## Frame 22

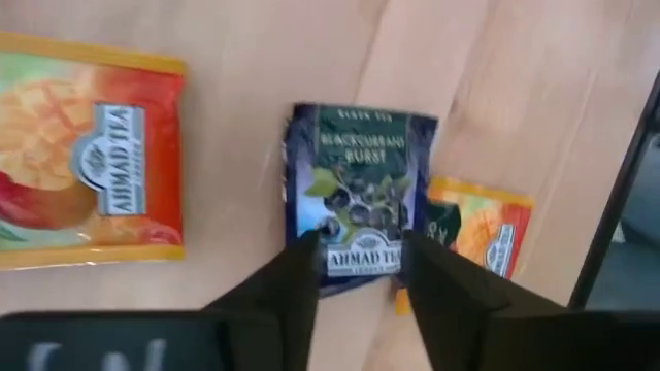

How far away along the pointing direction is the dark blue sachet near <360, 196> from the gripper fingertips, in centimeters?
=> The dark blue sachet near <360, 196> is 1.8 centimeters ahead.
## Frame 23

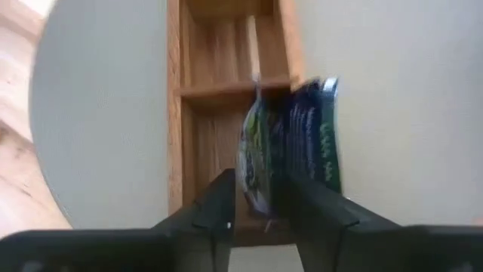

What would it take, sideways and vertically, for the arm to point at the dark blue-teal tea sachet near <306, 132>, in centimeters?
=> Move 1.9 centimeters right and 2.0 centimeters up to align with the dark blue-teal tea sachet near <306, 132>.
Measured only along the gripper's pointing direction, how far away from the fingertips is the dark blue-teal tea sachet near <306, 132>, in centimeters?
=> That'd be 0.5 centimeters.
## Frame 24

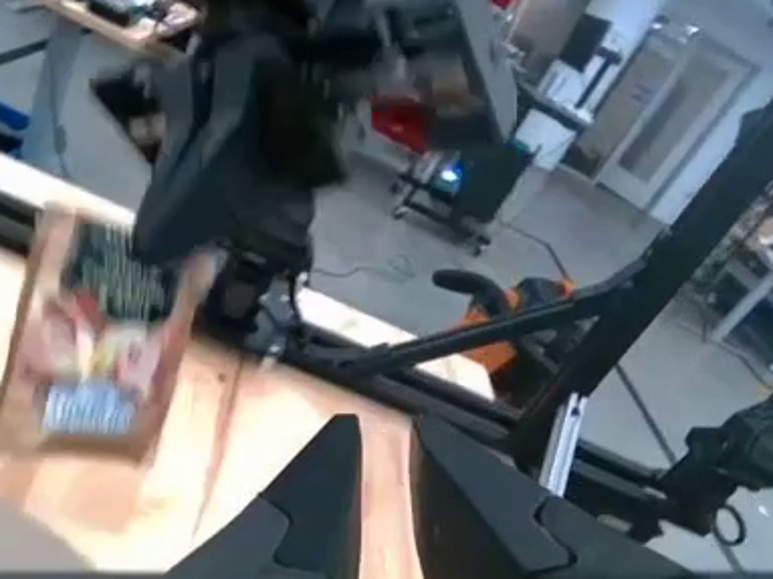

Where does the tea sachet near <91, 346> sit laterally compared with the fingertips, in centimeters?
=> 8.5 centimeters left or so.
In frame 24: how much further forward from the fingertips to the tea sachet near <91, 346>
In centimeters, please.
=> 9.6 centimeters from the fingertips.
